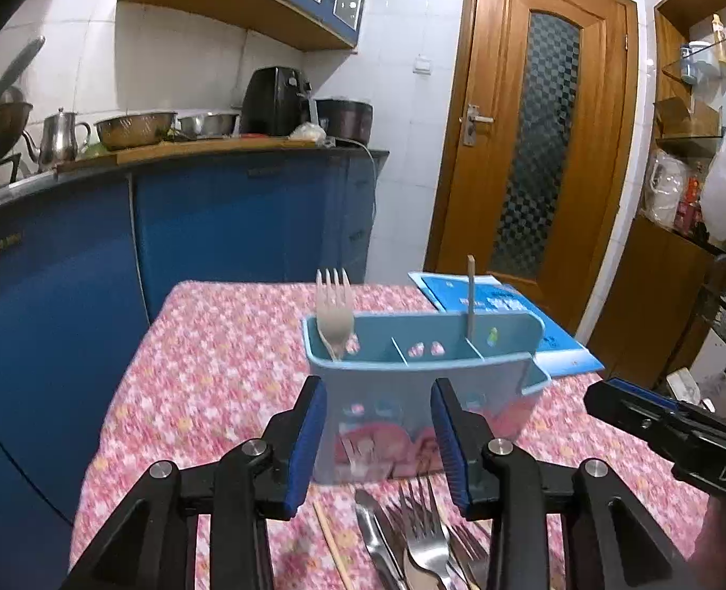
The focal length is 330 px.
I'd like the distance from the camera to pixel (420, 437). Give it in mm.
Roughly 198mm
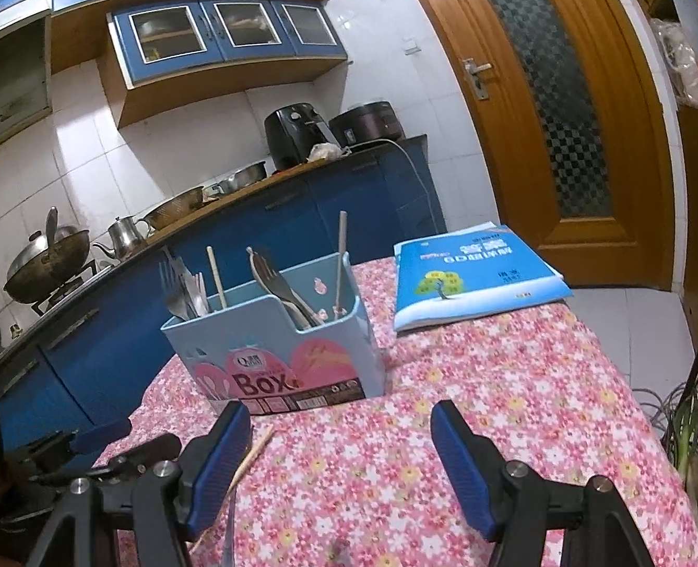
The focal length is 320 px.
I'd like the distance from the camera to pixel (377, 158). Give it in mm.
Roughly 1173mm
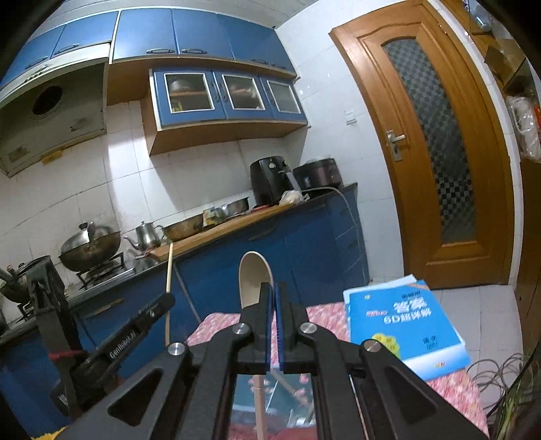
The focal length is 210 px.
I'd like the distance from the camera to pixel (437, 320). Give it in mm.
Roughly 260mm
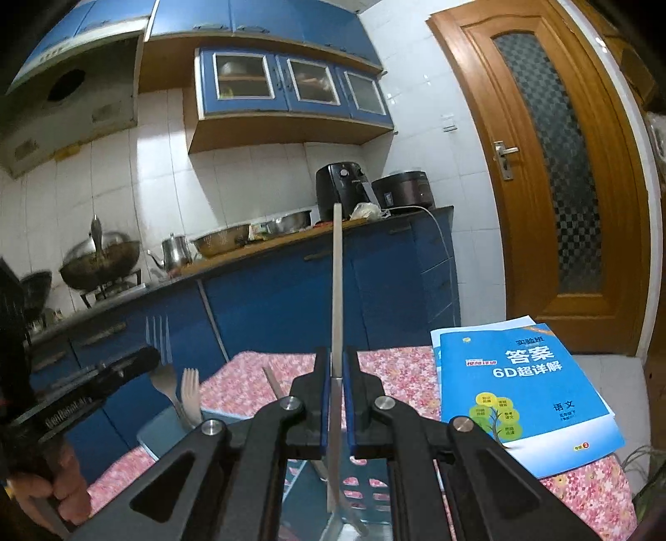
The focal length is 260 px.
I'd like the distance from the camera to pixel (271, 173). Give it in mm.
Roughly 1149mm
